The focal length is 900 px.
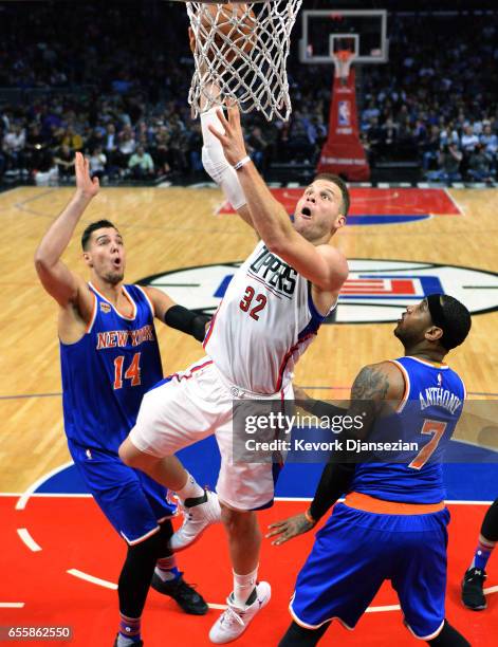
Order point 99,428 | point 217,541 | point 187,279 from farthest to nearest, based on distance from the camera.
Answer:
point 187,279
point 217,541
point 99,428

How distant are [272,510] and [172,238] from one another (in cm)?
951

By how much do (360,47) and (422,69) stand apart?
7.45m

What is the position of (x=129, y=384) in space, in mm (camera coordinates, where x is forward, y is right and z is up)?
(4211, -559, -284)

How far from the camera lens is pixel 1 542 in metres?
5.00

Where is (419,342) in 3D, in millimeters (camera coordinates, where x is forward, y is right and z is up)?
(3494, 661, -72)

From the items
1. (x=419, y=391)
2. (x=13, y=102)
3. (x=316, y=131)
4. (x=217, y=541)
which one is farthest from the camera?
(x=13, y=102)

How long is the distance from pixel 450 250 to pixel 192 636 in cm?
1030

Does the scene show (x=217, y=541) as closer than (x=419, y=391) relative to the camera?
No

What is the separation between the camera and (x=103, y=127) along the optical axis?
937 inches

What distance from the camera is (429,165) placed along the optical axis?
2262 centimetres

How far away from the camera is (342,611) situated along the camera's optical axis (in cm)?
332

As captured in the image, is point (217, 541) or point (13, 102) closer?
point (217, 541)

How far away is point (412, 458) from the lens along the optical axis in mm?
3393

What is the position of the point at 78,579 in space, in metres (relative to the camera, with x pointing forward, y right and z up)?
(4.61, -0.87, -1.31)

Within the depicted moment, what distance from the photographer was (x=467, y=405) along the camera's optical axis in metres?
7.41

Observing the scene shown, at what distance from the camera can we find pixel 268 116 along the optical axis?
4133mm

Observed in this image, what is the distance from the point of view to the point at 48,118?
24234 mm

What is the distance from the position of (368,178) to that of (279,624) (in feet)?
59.7

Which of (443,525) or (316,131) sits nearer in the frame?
(443,525)

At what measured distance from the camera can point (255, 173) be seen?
3207 mm

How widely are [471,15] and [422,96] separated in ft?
22.5

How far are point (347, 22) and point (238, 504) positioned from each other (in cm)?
1961
